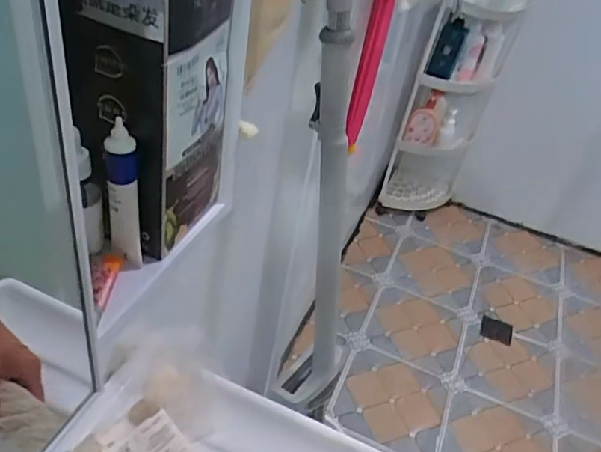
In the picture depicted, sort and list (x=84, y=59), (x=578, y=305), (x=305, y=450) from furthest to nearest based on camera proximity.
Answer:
(x=578, y=305), (x=305, y=450), (x=84, y=59)

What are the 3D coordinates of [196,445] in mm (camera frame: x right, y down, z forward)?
(-107, 226, 575)

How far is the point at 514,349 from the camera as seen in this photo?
5.791ft

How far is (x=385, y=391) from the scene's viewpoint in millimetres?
1590

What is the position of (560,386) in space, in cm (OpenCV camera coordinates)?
(77.5, 47.8, 166.2)

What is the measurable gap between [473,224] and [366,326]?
2.554 ft

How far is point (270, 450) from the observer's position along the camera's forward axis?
577 mm

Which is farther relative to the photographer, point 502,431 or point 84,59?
point 502,431

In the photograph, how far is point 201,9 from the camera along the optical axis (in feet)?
1.054

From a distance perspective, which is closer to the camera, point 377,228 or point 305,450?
point 305,450

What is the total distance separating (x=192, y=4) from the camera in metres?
0.309

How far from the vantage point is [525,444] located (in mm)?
1508

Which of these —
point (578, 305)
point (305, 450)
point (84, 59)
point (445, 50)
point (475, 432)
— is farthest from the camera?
point (578, 305)

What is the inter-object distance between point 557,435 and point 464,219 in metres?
0.952

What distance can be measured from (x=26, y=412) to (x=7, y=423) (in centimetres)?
1.8

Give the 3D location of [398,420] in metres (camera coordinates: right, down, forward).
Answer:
(0.266, 0.529, 1.520)

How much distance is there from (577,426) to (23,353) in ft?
4.980

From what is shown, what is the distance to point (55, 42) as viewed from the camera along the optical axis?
197mm

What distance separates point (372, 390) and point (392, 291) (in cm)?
43.0

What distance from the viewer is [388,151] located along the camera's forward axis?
218.3 centimetres

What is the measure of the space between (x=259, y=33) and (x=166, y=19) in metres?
0.185

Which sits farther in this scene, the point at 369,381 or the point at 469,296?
the point at 469,296

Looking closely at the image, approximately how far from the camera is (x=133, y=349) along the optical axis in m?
0.584
